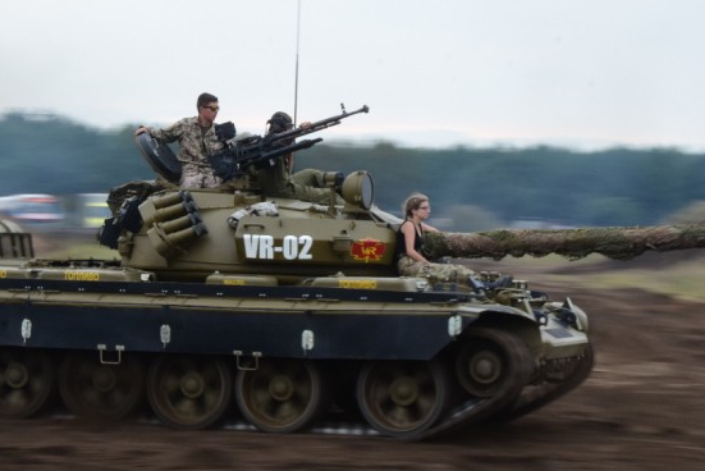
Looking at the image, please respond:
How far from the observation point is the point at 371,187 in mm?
14284

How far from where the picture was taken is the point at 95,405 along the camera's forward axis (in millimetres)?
14216

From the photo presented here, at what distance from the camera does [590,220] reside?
125 feet

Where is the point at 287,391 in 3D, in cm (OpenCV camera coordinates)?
(-63, 150, 1348)

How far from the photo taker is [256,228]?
13.7 meters

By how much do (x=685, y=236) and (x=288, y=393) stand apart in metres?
4.06

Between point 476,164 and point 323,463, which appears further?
point 476,164

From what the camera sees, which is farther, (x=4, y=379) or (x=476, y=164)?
(x=476, y=164)

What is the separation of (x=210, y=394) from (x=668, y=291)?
18.9m

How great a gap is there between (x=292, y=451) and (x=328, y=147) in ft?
73.1

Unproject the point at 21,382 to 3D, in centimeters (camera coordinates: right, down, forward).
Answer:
(-337, 149, 1432)

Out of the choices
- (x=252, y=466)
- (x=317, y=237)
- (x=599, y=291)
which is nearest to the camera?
(x=252, y=466)

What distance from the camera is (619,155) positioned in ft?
145

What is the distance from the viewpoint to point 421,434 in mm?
12872

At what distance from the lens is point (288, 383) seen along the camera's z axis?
13.5 meters

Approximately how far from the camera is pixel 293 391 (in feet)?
44.2

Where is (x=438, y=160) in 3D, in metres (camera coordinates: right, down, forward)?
(2.48, -2.16, 40.07)

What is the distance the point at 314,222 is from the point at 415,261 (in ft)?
3.52

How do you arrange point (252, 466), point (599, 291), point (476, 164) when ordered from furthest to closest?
point (476, 164) → point (599, 291) → point (252, 466)

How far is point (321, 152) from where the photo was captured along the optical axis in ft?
113

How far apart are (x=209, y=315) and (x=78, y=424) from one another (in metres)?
1.91

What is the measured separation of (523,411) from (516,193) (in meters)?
27.6

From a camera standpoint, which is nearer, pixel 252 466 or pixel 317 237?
pixel 252 466
